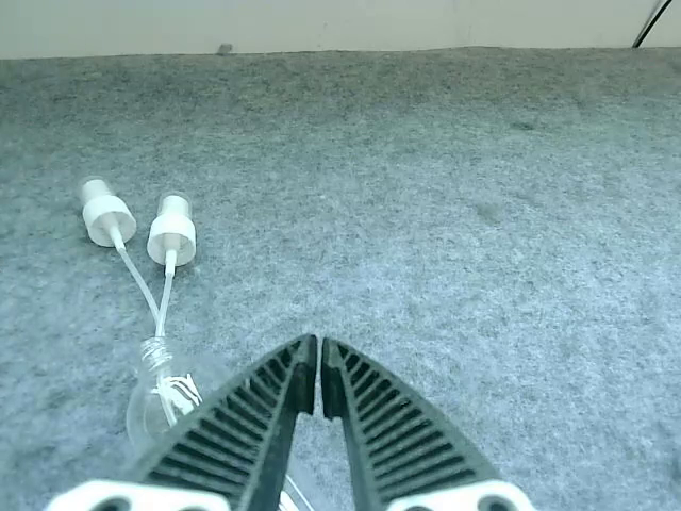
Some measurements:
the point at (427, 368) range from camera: 0.22 meters
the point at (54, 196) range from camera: 0.28 meters
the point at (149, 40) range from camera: 0.39 meters
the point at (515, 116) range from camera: 0.37 meters
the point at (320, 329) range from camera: 0.23 meters
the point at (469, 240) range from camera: 0.27 meters
